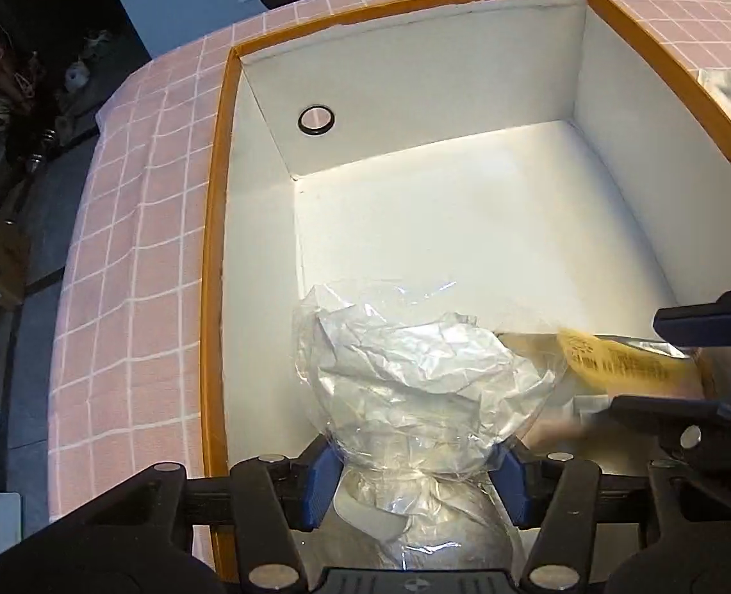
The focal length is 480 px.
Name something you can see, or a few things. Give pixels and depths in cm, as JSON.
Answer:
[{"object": "white box", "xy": [260, 216], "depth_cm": 23.1}, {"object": "pink checked tablecloth", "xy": [145, 229], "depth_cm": 34.4}]

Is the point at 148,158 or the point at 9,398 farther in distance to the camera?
the point at 9,398

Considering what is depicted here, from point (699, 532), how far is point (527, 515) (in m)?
0.043

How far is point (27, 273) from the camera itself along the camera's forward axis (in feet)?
5.019

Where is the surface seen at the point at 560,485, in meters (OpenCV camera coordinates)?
(0.039, 0.038, 0.085)

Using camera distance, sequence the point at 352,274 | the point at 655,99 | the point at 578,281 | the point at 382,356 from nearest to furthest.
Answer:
the point at 382,356, the point at 655,99, the point at 578,281, the point at 352,274

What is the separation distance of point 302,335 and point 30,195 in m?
2.359

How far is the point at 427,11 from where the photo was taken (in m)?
0.236

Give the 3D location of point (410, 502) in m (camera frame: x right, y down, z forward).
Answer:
(0.012, 0.056, 0.123)

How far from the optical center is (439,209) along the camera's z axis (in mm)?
293

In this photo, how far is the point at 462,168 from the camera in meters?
0.305

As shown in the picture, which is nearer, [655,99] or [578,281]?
[655,99]

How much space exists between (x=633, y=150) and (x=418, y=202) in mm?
137

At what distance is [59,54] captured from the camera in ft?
6.969

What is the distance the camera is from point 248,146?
233mm

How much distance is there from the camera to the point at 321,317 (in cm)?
12.8

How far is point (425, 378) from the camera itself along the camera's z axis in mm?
123

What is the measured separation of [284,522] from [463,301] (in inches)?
7.82
